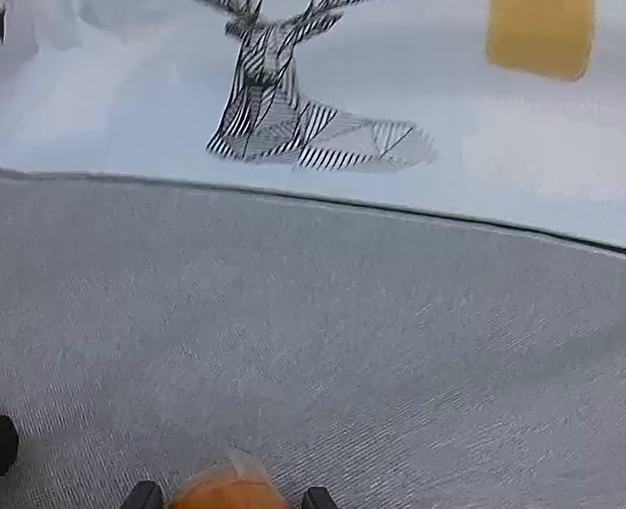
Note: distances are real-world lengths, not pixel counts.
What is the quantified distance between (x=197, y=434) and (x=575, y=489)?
0.413 feet

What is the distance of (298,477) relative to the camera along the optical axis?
178mm

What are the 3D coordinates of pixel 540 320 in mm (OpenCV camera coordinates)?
(90, 23, 228)

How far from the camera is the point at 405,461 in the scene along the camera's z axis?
18.3cm

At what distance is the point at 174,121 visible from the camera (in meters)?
0.356

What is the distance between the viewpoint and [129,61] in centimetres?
39.3

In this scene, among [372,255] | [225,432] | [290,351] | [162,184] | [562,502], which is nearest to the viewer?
[562,502]

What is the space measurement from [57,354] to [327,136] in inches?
7.48

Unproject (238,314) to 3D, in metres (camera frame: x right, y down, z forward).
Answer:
(-0.029, 0.023, 0.234)

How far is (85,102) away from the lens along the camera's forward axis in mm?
379

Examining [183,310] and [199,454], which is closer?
[199,454]

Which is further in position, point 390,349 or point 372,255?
point 372,255

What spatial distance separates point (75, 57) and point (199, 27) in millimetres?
98

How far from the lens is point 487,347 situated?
21.8 cm

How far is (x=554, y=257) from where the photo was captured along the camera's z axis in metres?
0.257

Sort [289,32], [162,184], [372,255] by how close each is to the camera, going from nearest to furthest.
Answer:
[372,255]
[162,184]
[289,32]

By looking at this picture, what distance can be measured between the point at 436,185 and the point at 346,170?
4.7 centimetres

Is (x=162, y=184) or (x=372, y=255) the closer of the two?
(x=372, y=255)

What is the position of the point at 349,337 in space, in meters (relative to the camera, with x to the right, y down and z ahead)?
(0.013, 0.030, 0.224)

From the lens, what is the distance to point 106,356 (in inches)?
8.58

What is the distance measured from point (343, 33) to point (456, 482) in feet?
0.876

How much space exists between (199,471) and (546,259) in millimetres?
172

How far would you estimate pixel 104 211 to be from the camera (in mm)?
292
